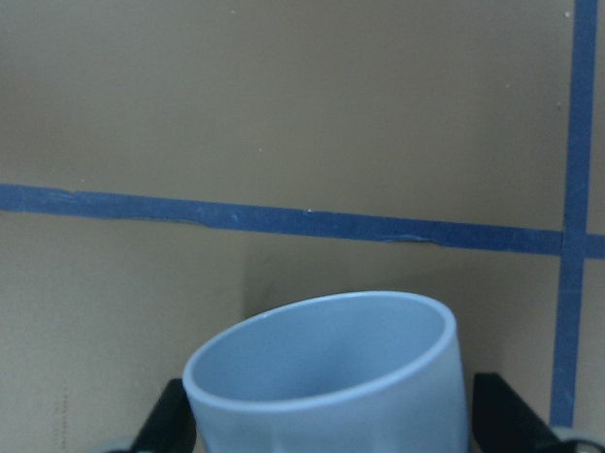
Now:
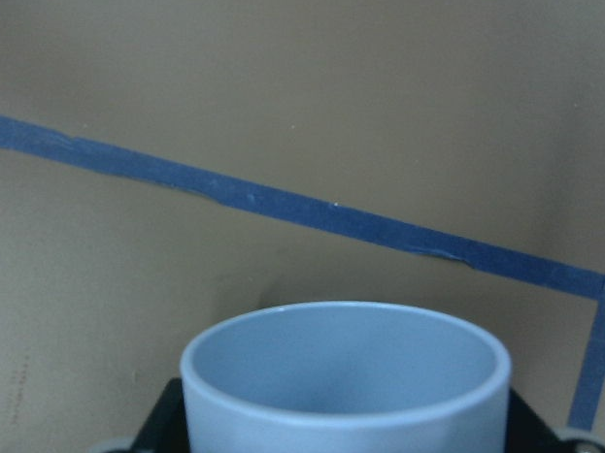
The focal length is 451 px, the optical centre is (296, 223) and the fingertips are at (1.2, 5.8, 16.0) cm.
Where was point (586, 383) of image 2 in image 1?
[563, 332]
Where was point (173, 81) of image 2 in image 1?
[150, 129]
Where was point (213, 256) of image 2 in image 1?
[210, 274]
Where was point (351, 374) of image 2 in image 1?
[346, 358]
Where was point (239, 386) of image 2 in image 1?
[246, 386]
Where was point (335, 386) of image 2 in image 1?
[335, 369]
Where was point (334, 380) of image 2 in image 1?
[332, 365]
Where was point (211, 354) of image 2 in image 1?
[211, 365]
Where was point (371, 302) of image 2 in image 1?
[351, 292]
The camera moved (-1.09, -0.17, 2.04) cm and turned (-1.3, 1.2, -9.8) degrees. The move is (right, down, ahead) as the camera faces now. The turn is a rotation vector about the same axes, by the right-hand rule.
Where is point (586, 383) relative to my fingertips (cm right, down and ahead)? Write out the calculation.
Match in image 1: (563, 332)
Lens distortion: small
Without the rotation = (563, 332) rotated by (1.3, -1.2, 9.8) degrees = (528, 362)
Shift in x = 528 - 586 = -58 px
Pixels from centre = 528 - 296 = 232 px
Depth = (focal length · move right - pixels from centre · move ahead) / shift = (451 · (-1.09) - 232 · 2.04) / (-58) = (-491.59 - 473.28) / (-58) = -964.87 / (-58) = 16.6 cm
Right of the camera = (x - centre x) · depth / focal length = (586 - 296) · 16.6 / 451 = 10.7 cm
Down from the camera = (y - centre y) · depth / focal length = (383 - 223) · 16.6 / 451 = 5.9 cm
Offset = (right, down, depth) - fingertips = (10.7, 5.9, 16.6) - (1.2, 5.8, 16.0) = (9.5, 0.1, 0.6) cm
Between the fingers? no
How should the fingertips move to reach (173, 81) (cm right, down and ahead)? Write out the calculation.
Match in image 1: (150, 129)
Lens distortion: small
Without the rotation = (150, 129) rotated by (1.3, -1.2, 9.8) degrees = (158, 93)
Shift in x = 158 - 173 = -15 px
Pixels from centre = 158 - 296 = -138 px
Depth = (focal length · move right - pixels from centre · move ahead) / shift = (451 · (-1.09) - (-138) · 2.04) / (-15) = (-491.59 - (-281.52)) / (-15) = -210.07 / (-15) = 14.0 cm
Right of the camera = (x - centre x) · depth / focal length = (173 - 296) · 14.0 / 451 = -3.8 cm
Down from the camera = (y - centre y) · depth / focal length = (81 - 223) · 14.0 / 451 = -4.4 cm
Offset = (right, down, depth) - fingertips = (-3.8, -4.4, 14.0) - (1.2, 5.8, 16.0) = (-5.0, -10.2, -2.0) cm
Between the fingers? no
